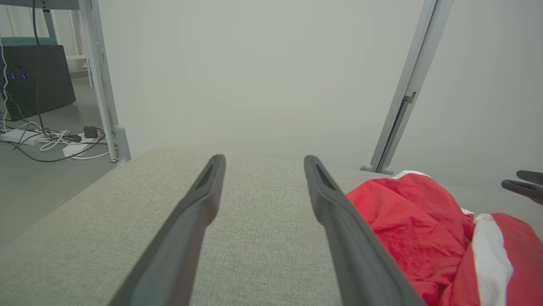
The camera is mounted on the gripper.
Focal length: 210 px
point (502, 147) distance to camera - 63.9 centimeters
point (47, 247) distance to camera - 22.0 centimeters
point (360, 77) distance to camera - 62.9 centimeters
